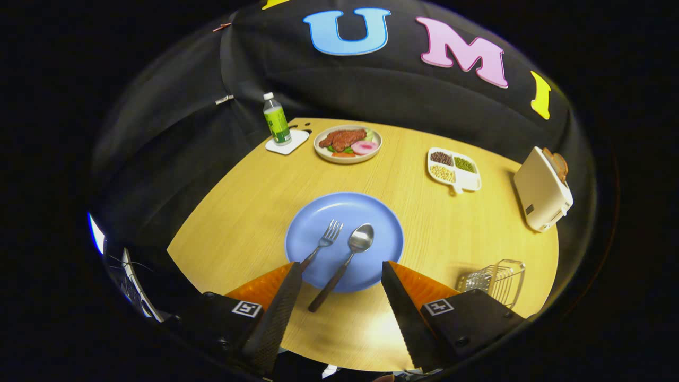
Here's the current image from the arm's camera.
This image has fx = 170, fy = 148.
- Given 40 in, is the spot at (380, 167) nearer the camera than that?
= Yes
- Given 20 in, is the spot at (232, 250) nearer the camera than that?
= Yes
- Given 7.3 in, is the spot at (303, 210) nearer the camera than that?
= No
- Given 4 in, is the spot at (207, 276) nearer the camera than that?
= No
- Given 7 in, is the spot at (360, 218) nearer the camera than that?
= No
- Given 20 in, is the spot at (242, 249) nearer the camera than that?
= Yes
